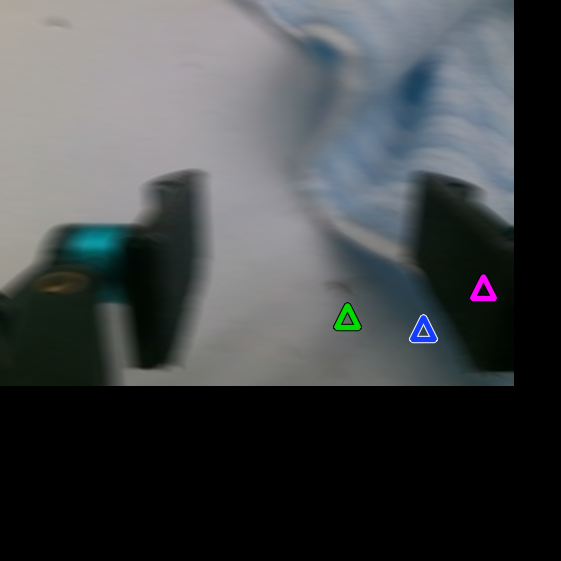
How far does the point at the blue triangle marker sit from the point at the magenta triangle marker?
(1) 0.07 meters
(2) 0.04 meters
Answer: (1)
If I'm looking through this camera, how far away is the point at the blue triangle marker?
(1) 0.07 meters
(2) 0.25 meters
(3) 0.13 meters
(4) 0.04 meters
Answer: (3)
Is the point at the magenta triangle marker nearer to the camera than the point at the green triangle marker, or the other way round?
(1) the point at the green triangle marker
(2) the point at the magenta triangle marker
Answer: (2)
